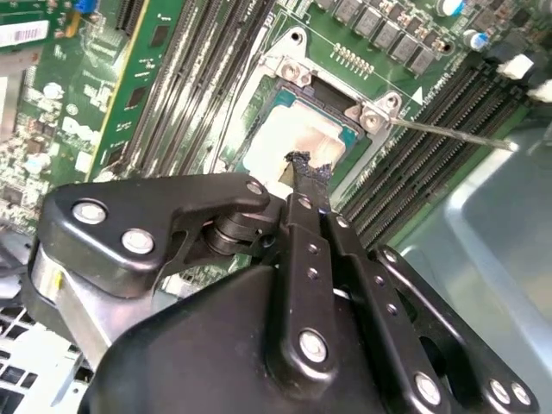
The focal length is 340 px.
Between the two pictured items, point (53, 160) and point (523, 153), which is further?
point (53, 160)

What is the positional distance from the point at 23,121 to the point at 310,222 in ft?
0.551

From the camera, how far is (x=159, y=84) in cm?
16.3

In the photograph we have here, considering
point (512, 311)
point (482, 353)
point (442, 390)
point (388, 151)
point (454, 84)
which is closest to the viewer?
point (442, 390)

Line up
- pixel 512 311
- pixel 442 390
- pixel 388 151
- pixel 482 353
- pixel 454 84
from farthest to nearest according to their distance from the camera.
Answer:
pixel 388 151 > pixel 454 84 > pixel 512 311 > pixel 482 353 > pixel 442 390

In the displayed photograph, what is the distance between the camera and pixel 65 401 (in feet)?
0.590

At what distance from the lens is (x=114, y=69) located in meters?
0.165

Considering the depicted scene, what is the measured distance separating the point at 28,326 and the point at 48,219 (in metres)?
0.237

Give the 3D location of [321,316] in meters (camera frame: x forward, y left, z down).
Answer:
(0.069, -0.009, 0.022)

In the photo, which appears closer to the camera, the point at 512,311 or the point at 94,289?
the point at 94,289

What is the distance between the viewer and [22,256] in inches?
9.07

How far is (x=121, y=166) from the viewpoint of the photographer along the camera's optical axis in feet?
0.603

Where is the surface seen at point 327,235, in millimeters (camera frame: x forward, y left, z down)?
(120, -18, 10)

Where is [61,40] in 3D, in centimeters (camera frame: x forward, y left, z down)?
(15.8, 10.0, -7.7)

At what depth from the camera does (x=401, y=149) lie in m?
0.180

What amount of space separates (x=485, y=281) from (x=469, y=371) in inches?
3.18

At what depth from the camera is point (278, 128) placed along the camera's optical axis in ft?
0.558

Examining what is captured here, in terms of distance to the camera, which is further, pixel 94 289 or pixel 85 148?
pixel 85 148

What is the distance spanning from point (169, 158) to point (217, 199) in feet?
0.323

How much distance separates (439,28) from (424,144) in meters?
0.054

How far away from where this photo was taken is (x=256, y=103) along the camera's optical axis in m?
0.170

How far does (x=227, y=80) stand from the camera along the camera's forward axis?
164 millimetres

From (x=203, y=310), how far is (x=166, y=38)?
0.129 meters
